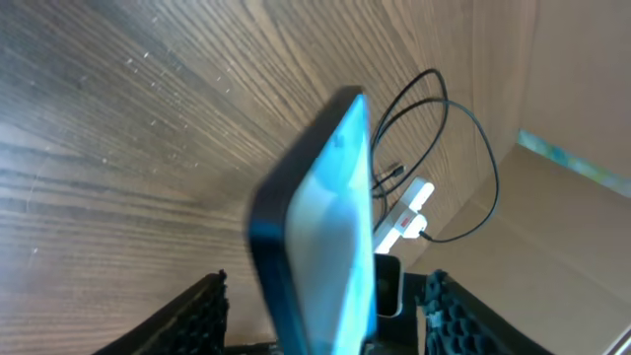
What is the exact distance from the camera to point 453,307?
7.5cm

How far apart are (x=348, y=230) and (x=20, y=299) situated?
286mm

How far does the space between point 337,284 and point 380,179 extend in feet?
1.415

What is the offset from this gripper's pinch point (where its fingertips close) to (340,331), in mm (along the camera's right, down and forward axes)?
(8, 13, 2)

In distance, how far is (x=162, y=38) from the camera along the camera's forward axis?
20.6 centimetres

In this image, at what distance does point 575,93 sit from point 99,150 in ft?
2.639

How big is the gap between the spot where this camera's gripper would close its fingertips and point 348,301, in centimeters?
1.5

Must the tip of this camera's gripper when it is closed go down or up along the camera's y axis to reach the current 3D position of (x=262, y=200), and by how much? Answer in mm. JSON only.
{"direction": "up", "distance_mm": 30}

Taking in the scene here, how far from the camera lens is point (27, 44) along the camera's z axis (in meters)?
0.167

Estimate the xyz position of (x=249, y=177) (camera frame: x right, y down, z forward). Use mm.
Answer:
(-67, 0, 324)

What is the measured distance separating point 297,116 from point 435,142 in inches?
13.29

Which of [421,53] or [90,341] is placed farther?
[421,53]

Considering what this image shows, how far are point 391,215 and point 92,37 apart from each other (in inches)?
20.60

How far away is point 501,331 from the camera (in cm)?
6.2

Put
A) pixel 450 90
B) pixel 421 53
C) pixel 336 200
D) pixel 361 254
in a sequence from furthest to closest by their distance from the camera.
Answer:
pixel 450 90
pixel 421 53
pixel 361 254
pixel 336 200

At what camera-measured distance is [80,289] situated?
10.61 inches

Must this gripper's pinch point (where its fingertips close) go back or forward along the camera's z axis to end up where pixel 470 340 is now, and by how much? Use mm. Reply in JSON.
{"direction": "back", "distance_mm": 30}

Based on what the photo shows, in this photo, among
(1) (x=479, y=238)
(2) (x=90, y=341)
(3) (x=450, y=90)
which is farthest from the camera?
(1) (x=479, y=238)

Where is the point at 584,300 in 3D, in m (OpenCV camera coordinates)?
(0.634, 0.289, 0.750)

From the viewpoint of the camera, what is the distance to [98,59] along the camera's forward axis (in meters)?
0.190

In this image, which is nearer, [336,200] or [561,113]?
[336,200]

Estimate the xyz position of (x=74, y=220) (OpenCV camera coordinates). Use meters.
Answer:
(-0.179, 0.031, 0.234)

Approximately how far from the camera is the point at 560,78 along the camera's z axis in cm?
63.0

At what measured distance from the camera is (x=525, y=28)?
55.0 cm

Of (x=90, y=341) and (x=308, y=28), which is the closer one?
(x=308, y=28)

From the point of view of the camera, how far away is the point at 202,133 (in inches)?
10.35

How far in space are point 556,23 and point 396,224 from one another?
43.3 cm
